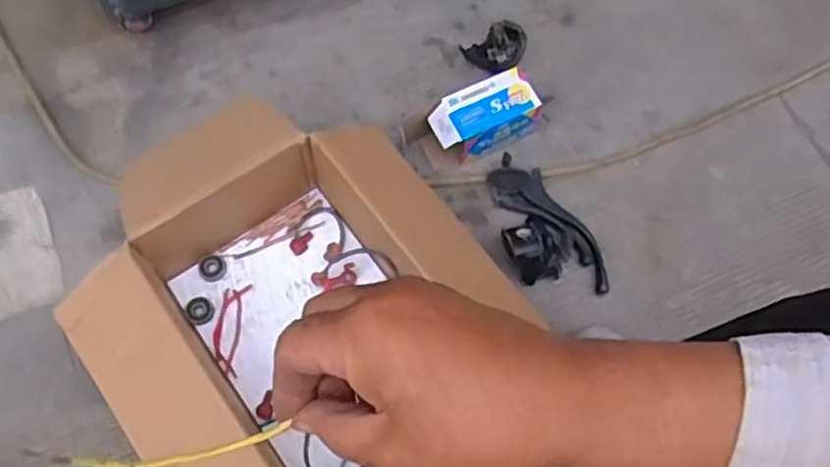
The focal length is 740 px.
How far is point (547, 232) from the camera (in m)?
0.802
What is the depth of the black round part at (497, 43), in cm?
92.3
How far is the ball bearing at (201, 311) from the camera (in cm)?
79.3
